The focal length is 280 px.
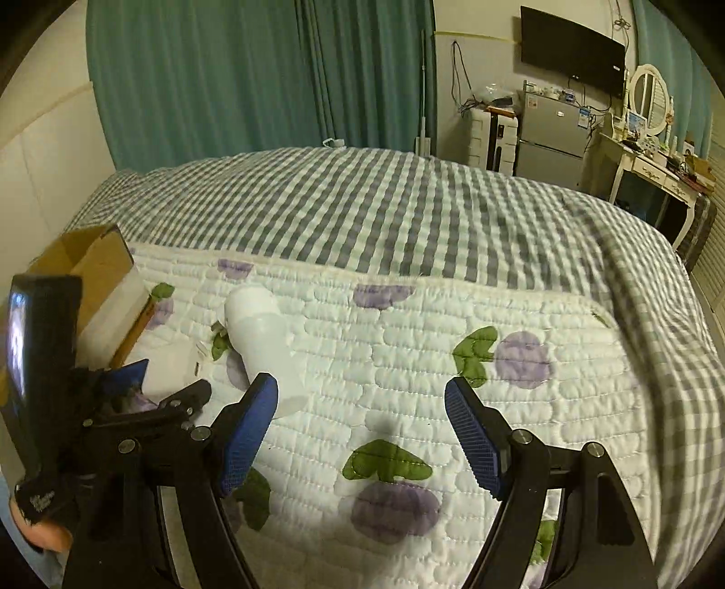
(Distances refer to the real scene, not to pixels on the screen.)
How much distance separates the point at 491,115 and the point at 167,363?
1570mm

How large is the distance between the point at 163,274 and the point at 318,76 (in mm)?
2053

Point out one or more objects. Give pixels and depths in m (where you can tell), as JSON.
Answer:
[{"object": "TV", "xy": [573, 57]}, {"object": "grey checked bedspread", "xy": [385, 209], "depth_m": 0.268}, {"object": "dressing table", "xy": [653, 159]}, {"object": "small fridge", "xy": [551, 132], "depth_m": 1.001}]

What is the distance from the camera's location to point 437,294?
0.20 metres

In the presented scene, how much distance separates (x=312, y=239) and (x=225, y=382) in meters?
0.15

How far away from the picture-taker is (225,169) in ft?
1.29

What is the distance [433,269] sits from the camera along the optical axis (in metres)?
0.21

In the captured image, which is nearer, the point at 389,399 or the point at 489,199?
the point at 389,399

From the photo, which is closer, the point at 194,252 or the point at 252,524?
the point at 252,524

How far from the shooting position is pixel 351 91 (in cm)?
159.6

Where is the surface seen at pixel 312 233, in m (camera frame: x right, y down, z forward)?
(-0.047, -0.066, 0.255)

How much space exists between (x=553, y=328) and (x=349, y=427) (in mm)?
158

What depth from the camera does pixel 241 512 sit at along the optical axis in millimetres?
122

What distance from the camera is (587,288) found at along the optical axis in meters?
0.18

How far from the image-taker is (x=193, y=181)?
385mm

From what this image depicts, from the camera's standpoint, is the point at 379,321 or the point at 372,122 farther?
the point at 372,122

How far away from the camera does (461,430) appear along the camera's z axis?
9.6 centimetres

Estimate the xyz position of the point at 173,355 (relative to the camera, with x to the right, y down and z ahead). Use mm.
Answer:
(-147, 40, 179)
